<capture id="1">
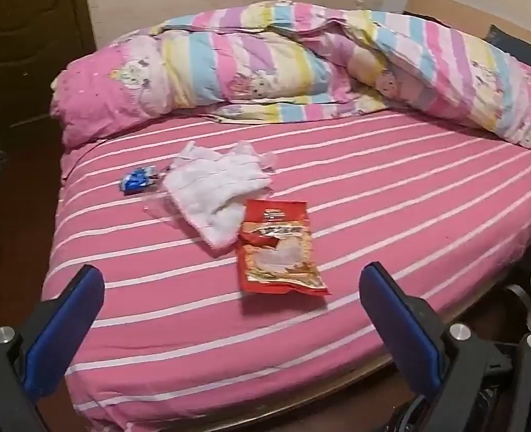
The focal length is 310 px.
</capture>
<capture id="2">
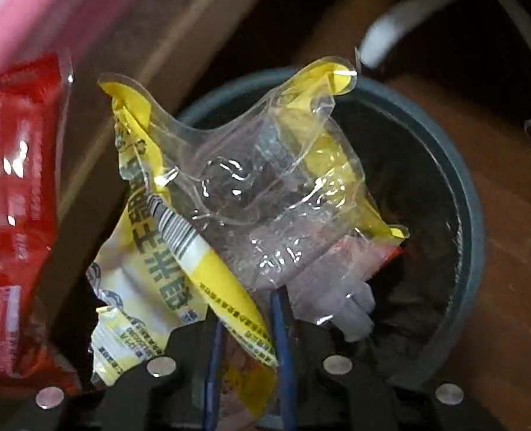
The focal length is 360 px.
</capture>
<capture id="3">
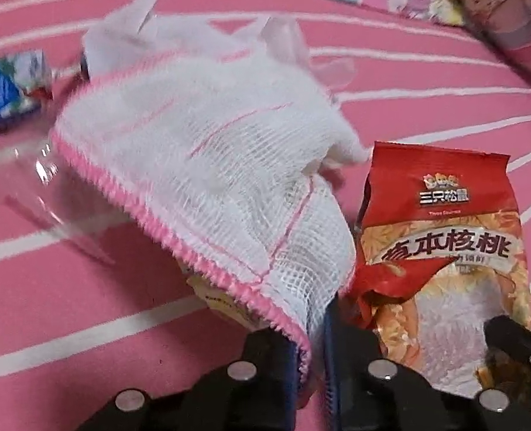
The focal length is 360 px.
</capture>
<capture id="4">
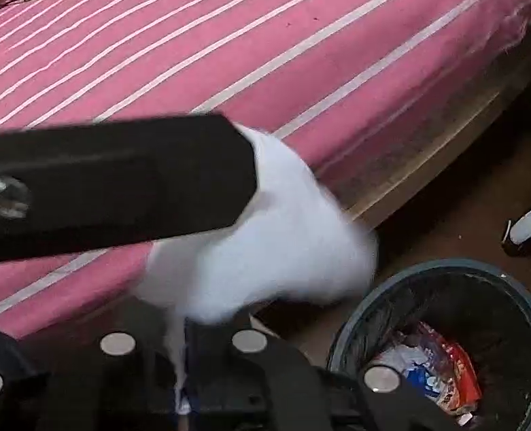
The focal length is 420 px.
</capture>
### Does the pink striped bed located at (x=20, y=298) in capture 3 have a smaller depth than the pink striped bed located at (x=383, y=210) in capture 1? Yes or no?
yes

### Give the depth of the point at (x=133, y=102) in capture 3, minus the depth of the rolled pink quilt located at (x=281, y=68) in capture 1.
-651 mm

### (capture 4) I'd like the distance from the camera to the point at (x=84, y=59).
about 501 mm

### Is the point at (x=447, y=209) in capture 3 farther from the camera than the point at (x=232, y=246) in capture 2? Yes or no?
yes

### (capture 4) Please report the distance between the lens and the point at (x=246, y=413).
about 77 mm

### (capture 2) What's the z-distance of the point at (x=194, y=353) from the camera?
about 81 mm

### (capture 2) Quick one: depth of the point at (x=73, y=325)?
about 452 mm

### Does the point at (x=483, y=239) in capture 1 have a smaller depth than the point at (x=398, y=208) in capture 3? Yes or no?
no

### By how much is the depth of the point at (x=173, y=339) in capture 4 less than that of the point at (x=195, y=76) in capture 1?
679 mm

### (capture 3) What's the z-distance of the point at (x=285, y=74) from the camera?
about 218 mm

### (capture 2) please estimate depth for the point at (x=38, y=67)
about 97 mm

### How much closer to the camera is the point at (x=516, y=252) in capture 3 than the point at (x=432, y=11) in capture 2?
285 mm

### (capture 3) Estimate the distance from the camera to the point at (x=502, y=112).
about 463 mm

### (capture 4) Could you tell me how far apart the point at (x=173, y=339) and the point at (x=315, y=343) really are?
about 689 mm

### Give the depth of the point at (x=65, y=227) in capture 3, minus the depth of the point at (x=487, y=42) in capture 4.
-311 mm

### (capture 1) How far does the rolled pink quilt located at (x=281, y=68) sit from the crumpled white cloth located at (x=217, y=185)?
about 459 mm

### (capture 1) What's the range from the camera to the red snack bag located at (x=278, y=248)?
about 510 mm

